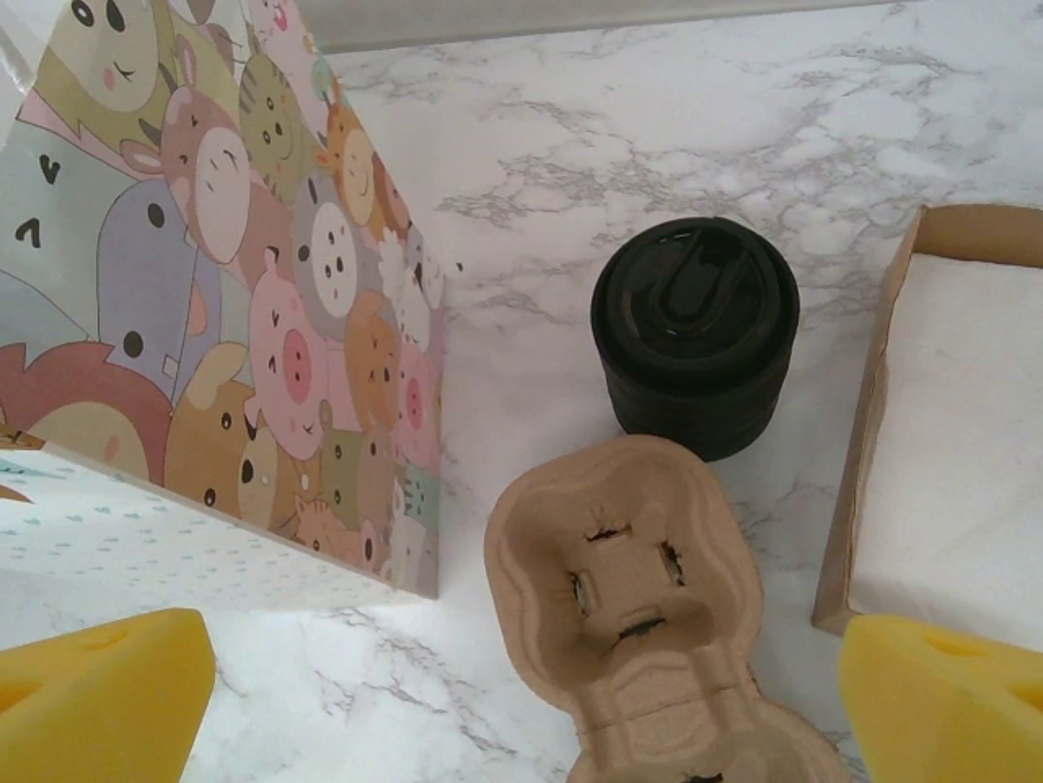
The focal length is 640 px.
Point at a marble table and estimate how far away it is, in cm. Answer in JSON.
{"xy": [652, 115], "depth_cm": 44.3}
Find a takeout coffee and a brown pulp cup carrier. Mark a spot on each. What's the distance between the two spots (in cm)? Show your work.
Takeout coffee: at (696, 327), depth: about 26.5 cm
Brown pulp cup carrier: at (652, 606), depth: about 28.8 cm
Offset across the image: about 12.4 cm
Depth offset = 28.8 - 26.5 = 2.3 cm
Total distance = sqrt(offset across the image^2 + depth offset^2) = sqrt(12.4^2 + 2.3^2) = 12.6 cm
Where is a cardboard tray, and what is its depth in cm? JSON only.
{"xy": [867, 424], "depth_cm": 28.5}
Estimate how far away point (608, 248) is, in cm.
40.6
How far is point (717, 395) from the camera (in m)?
0.268
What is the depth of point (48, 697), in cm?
6.6
